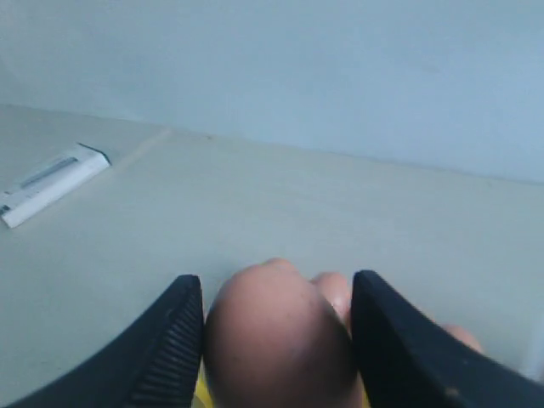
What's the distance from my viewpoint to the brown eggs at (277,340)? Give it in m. 0.107 m.
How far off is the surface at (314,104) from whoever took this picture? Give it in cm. 57.6 cm.
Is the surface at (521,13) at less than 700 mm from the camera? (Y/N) Y.
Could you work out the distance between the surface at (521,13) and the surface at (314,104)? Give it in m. 0.261 m.
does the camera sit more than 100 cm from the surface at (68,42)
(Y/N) N.
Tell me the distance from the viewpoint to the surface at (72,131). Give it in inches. 35.8 in.
